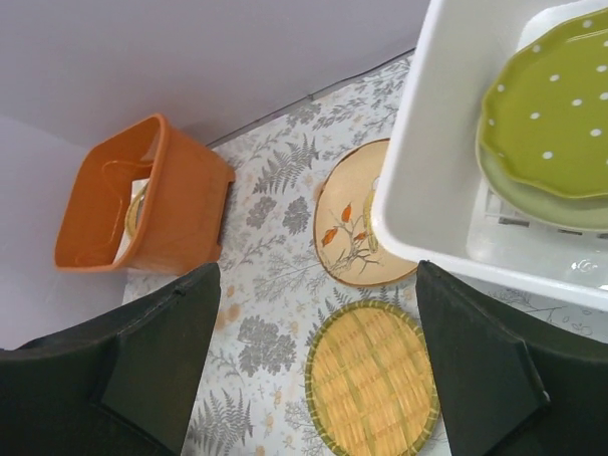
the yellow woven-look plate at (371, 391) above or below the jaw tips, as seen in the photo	below
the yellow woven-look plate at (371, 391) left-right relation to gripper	right
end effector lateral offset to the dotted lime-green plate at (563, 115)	right: 21 centimeters
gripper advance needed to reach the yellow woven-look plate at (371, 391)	6 centimeters
